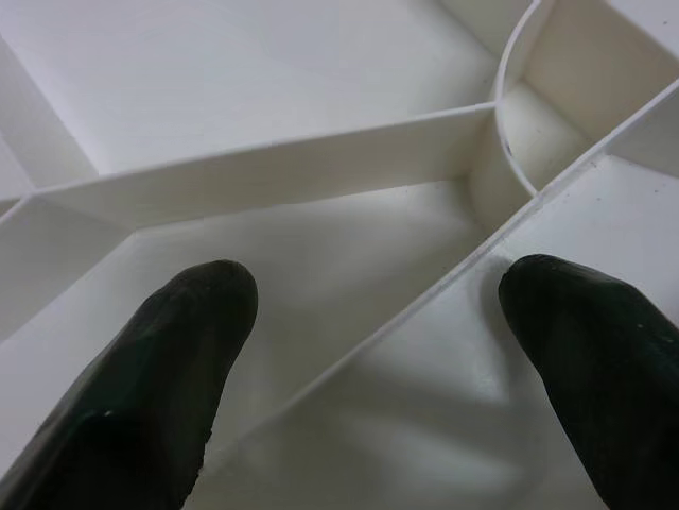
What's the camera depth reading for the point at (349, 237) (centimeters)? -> 11.7
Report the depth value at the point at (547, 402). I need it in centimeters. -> 9.8
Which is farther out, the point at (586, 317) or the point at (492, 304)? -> point at (492, 304)
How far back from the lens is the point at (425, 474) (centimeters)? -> 9.7
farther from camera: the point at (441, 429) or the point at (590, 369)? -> point at (441, 429)
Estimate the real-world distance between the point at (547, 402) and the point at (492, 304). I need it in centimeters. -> 2.5
